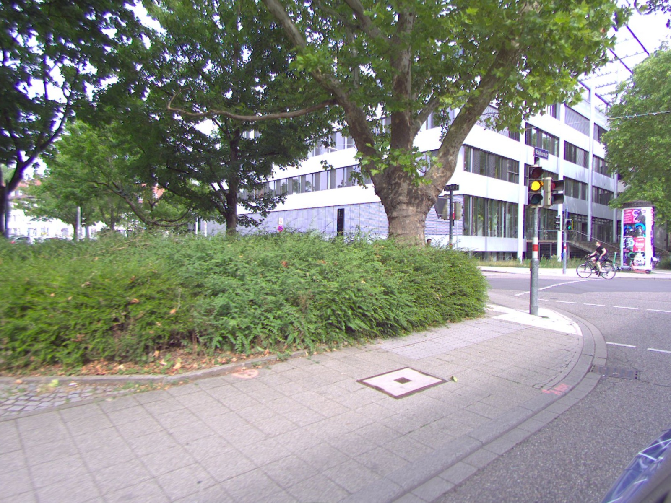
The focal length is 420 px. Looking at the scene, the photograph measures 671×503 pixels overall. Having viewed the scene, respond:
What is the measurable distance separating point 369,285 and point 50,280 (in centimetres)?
401

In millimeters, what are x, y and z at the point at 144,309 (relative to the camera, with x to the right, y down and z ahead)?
(-2146, 624, 4598)

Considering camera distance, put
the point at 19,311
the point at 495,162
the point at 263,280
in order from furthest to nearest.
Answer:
the point at 495,162 → the point at 263,280 → the point at 19,311

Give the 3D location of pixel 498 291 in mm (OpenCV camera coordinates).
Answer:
(5288, 1234, 13817)

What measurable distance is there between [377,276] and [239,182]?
44.3 feet

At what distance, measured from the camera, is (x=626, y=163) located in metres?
36.5

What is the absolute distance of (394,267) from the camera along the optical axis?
6.97 metres

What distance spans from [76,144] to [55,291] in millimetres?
19766

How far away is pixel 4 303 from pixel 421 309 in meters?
5.61

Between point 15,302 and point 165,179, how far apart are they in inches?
569

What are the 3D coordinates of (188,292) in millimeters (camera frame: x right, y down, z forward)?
(-1906, 513, 5319)

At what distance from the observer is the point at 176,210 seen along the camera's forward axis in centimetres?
2827

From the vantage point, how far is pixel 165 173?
1633 centimetres

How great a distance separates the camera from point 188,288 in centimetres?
529

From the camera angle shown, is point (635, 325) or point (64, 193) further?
point (64, 193)

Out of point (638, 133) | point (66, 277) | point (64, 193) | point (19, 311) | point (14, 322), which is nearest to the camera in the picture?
point (14, 322)

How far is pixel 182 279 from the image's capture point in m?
5.32

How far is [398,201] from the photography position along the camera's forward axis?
810 cm

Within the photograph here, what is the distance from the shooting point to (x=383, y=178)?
8260mm

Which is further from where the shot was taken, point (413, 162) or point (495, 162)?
point (495, 162)

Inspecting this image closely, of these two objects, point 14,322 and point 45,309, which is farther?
point 45,309

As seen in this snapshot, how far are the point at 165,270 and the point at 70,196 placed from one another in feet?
71.2

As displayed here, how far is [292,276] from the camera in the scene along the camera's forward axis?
5945 millimetres
